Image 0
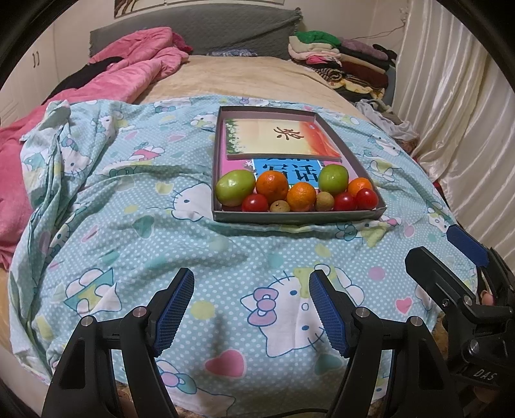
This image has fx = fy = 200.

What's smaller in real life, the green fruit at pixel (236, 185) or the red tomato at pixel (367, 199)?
the red tomato
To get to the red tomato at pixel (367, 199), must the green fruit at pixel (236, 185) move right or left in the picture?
right
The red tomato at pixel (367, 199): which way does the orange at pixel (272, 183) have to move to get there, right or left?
right
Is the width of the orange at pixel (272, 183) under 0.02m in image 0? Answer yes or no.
no
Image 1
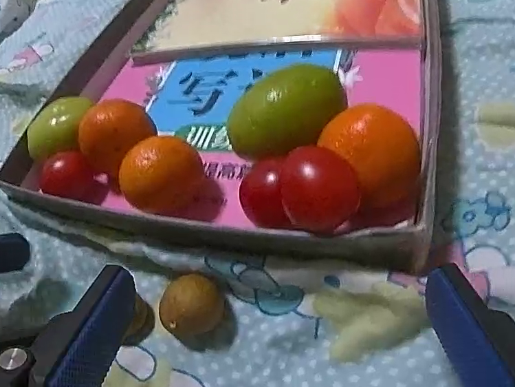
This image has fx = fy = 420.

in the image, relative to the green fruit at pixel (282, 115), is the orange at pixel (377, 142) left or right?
right
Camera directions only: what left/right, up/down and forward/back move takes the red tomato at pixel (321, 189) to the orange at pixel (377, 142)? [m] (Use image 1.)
0.022m right, 0.015m up and 0.018m forward
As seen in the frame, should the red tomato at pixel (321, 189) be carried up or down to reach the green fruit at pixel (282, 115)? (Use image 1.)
up
